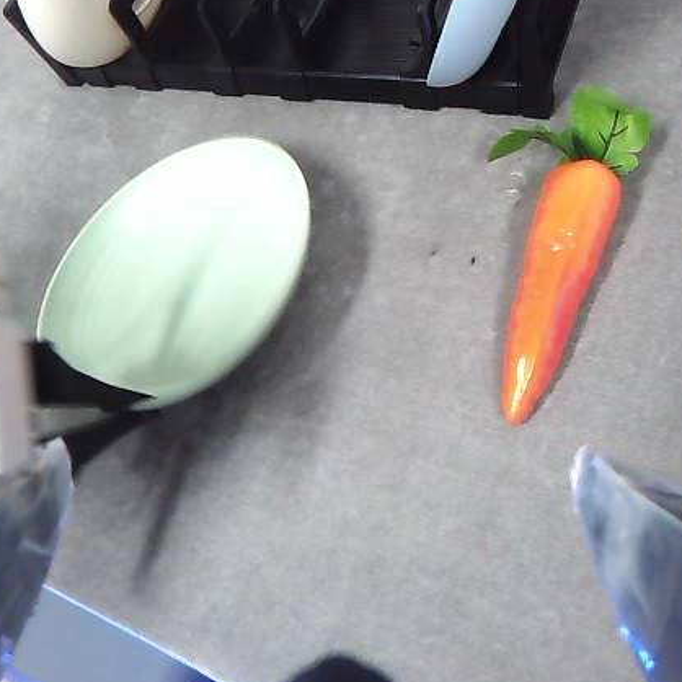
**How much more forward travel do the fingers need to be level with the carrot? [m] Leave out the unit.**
0.251

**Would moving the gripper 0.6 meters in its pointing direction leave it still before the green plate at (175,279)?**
no

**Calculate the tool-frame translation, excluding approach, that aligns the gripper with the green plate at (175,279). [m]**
left: 0.100 and down: 0.075

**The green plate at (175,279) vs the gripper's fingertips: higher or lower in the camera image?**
higher

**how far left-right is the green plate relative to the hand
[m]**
left: 0.100

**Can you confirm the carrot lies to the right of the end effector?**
yes

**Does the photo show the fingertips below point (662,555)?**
no

